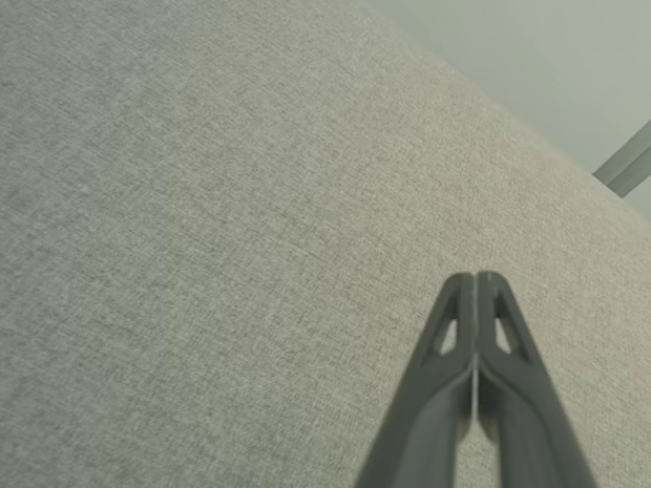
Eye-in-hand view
depth from camera for the spot at pixel 305,234
Depth: 21.7 cm.

depth from camera for the spot at pixel 238,409
Depth: 16.7 cm.

depth from camera for the spot at pixel 381,247
Depth: 23.0 cm.

depth from camera for the spot at pixel 331,210
Depth: 23.1 cm.

